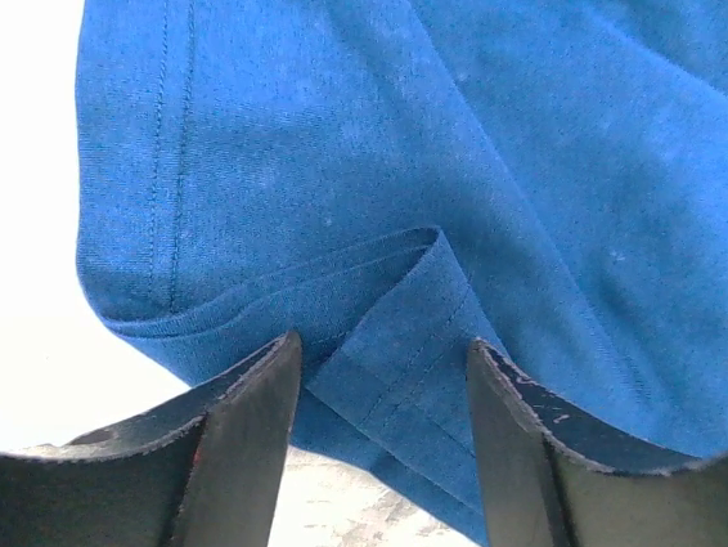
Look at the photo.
Input: How far must the arm move sideways so the gripper is aligned with the cloth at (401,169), in millimetres?
Output: right: 5
Input: Along the gripper's pointing direction, how far is the fingertip plane from the cloth, in millimetres?
Output: 35
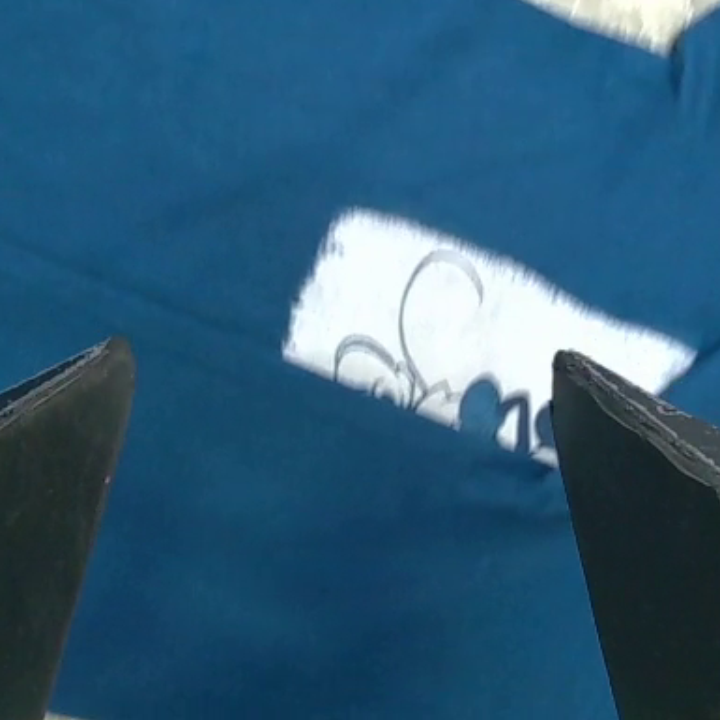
Input: How far must the arm move sideways so the gripper is aligned with the navy shirt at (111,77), in millimetres?
Output: left: 83
Input: Along the gripper's pointing direction, how far is the fingertip plane from the navy shirt, in millimetres?
Output: 128
